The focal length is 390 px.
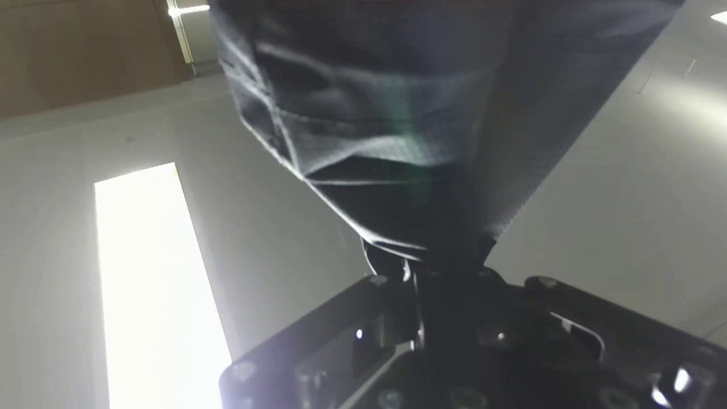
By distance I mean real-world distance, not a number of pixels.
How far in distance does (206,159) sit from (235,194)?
0.675 ft

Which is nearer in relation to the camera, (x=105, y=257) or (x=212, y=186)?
(x=105, y=257)

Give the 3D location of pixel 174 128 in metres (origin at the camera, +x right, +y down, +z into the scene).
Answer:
(-0.633, -0.260, 1.343)

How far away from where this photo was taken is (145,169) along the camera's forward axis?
1165 millimetres

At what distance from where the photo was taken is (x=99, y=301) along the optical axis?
82.6 centimetres

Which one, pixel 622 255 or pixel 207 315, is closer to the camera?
pixel 207 315

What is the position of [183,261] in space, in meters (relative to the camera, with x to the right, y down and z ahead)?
(-0.405, 0.134, 0.902)

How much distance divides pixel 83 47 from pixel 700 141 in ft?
9.913

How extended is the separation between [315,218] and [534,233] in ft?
2.325

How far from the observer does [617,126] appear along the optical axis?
5.514ft

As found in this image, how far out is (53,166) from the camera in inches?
46.63

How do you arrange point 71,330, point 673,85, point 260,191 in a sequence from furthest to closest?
point 673,85 > point 260,191 > point 71,330

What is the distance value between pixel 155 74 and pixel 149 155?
140.2 centimetres

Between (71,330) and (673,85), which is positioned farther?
(673,85)

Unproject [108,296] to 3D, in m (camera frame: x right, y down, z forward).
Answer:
(-0.533, 0.199, 0.831)

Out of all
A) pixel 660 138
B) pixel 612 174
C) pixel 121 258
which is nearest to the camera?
pixel 121 258

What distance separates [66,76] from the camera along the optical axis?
7.183 feet

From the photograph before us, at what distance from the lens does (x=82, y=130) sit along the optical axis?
132.9cm

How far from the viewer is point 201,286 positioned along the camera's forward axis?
2.815 ft

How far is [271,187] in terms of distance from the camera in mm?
1117

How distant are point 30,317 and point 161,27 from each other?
6.252 ft

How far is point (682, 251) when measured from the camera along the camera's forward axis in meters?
1.186

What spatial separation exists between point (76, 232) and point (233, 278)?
0.446 metres
